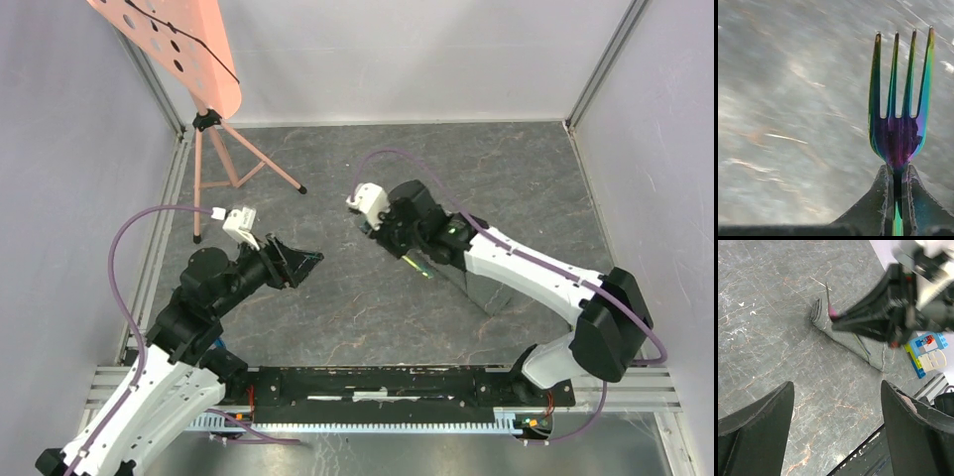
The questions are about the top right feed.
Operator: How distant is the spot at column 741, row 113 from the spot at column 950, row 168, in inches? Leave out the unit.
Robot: 8.1
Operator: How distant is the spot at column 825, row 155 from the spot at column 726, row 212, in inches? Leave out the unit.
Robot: 4.1
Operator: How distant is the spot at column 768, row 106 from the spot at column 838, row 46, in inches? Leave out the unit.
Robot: 3.4
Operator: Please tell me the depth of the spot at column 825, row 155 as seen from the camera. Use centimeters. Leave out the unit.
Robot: 29.4
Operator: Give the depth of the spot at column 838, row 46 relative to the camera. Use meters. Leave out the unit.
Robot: 0.295
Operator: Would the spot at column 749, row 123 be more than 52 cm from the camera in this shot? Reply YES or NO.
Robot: NO
